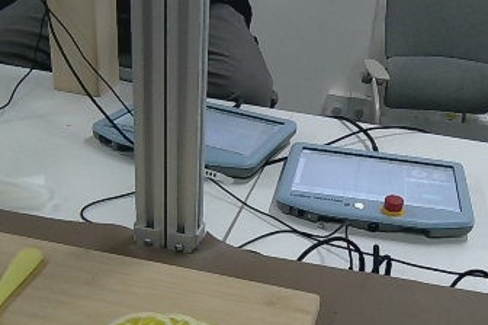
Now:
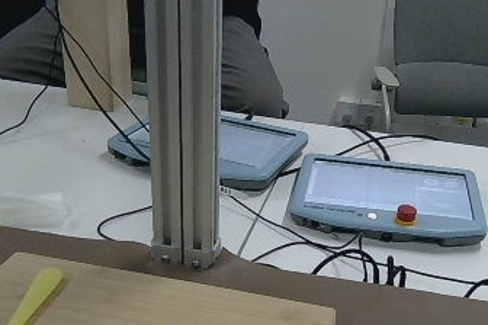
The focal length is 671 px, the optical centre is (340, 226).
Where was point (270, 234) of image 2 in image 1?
[256, 222]
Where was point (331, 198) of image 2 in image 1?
[318, 187]
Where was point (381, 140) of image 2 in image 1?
[369, 130]
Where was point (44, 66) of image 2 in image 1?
[29, 49]
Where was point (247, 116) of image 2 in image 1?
[235, 104]
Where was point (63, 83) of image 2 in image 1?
[49, 67]
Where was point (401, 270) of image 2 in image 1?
[387, 259]
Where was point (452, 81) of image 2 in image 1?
[442, 76]
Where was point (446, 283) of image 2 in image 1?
[431, 273]
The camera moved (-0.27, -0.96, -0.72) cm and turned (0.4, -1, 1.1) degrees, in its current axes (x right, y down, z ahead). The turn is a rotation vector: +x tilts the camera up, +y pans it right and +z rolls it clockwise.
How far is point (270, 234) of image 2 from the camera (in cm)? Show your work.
In image 1: (256, 222)
Lens distortion: small
With the camera's turn undone = (256, 222) rotated by (-0.4, 1, -1.1) degrees = (268, 228)
Disparity in y = 228 − 234 = -6 px, too small to triangulate
Estimated depth ≈ 98.5 cm
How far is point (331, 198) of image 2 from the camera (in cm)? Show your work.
In image 1: (318, 187)
Lens distortion: small
With the camera's turn undone = (318, 187) rotated by (-0.4, 1, -1.1) degrees = (329, 192)
Disparity in y = 192 − 198 = -6 px, too small to triangulate
Estimated depth ≈ 104.3 cm
